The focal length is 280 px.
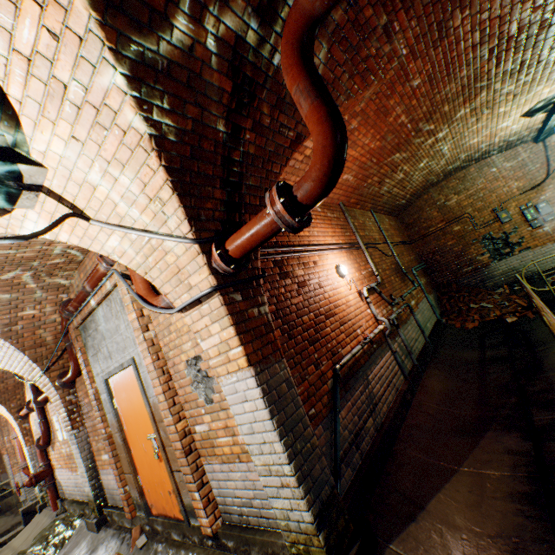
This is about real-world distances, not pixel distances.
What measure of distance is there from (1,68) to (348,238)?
5412 mm

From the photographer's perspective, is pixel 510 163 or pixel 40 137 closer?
pixel 40 137

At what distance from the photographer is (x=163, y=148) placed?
6.45 ft

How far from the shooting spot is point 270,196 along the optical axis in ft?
6.35

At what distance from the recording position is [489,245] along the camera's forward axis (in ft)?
30.8

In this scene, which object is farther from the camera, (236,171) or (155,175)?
(236,171)

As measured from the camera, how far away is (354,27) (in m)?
2.63

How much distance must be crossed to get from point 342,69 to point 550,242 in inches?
376

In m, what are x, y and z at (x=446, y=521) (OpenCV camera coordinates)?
(1.57, 2.27, 2.59)

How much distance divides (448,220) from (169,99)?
10.7 metres

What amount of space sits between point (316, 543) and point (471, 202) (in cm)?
1079

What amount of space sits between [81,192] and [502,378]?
6.47 metres

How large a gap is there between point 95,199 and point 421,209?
35.6 ft

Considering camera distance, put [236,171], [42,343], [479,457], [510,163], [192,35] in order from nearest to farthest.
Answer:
[192,35] → [236,171] → [479,457] → [42,343] → [510,163]

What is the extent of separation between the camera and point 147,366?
3455 mm

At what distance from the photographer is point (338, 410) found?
123 inches

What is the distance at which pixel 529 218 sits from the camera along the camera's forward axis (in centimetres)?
858

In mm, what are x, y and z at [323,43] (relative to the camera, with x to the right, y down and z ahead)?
(432, -2175, 2582)

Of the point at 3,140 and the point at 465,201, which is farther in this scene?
the point at 465,201

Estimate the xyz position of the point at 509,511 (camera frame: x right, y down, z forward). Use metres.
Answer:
(2.10, 2.11, 2.51)

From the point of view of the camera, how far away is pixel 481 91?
4.79 metres

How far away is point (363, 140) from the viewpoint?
185 inches

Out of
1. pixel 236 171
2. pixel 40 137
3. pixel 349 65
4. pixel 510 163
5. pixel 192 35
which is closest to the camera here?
pixel 192 35
